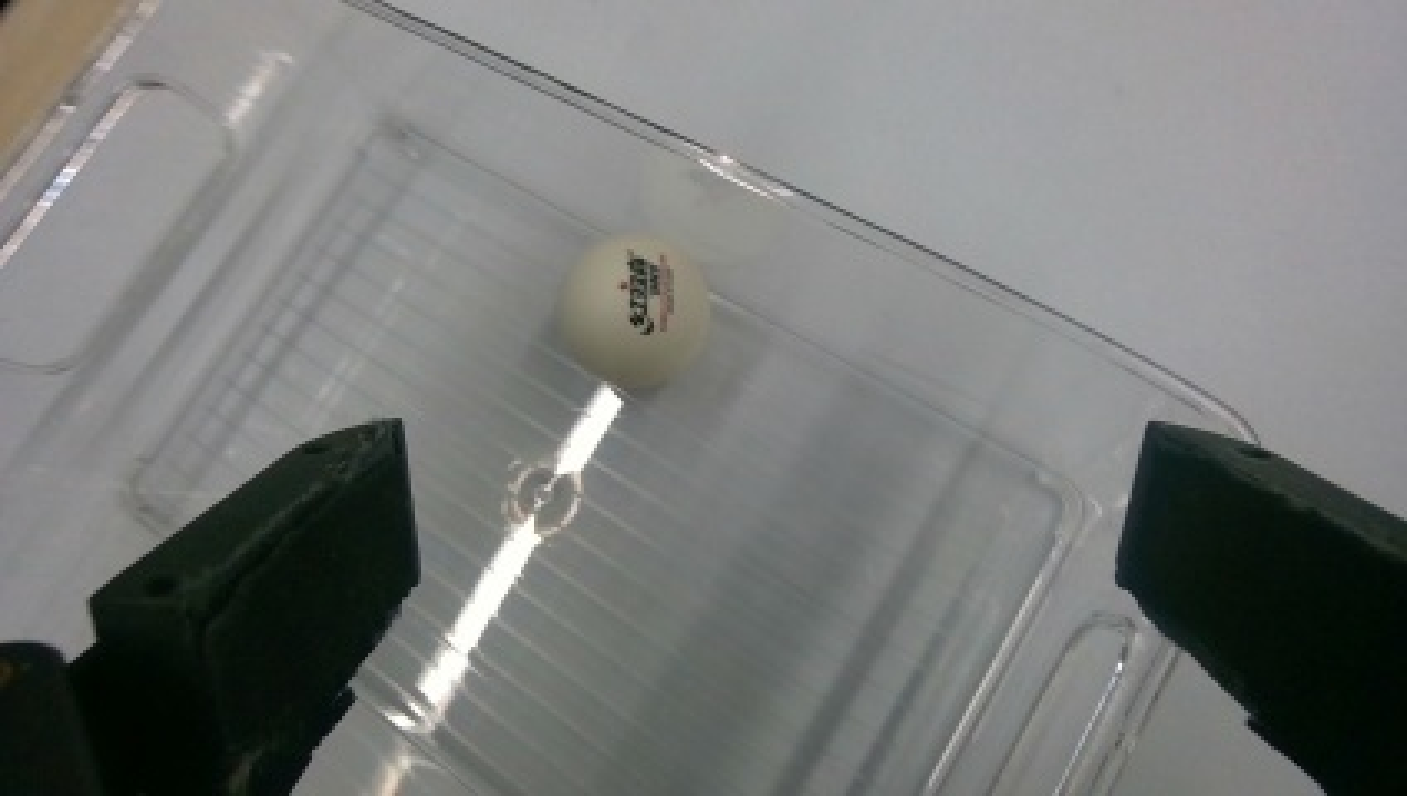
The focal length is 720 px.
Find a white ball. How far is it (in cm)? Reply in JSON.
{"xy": [632, 306], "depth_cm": 17.6}
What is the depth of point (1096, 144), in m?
0.210
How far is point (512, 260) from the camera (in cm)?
23.0
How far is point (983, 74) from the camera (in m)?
0.220
